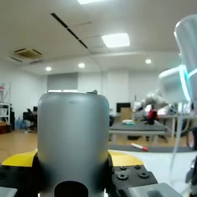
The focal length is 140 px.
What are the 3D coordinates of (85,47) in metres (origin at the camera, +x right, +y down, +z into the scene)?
(-0.326, -1.385, 3.739)

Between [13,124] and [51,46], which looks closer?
[51,46]

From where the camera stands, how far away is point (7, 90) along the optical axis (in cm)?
432.3

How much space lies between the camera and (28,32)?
267.8 centimetres

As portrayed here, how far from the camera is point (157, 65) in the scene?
483.3 centimetres

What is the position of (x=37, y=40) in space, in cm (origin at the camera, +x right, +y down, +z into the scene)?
(-146.9, -144.4, 309.7)

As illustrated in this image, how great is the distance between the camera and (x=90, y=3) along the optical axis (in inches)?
78.29

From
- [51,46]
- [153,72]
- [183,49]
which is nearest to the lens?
[183,49]

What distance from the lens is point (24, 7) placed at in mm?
1856

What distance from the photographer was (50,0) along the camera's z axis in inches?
71.01

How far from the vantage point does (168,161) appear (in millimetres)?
526

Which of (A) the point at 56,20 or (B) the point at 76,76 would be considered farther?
(B) the point at 76,76

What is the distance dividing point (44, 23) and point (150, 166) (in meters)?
2.910

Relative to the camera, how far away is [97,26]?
2.713m

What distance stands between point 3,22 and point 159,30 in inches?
131.10

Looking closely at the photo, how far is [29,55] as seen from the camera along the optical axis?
3.974 meters

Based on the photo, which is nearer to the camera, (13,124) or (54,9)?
(54,9)

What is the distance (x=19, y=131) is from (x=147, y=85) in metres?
4.799

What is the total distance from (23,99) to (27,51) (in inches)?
83.01

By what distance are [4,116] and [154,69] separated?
5.450m

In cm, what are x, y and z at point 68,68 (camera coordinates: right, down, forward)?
(-111.3, -112.8, 513.8)

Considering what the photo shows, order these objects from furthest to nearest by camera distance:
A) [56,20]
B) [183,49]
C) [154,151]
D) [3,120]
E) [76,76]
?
[76,76]
[3,120]
[56,20]
[154,151]
[183,49]

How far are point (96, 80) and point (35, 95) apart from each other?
2.565 meters
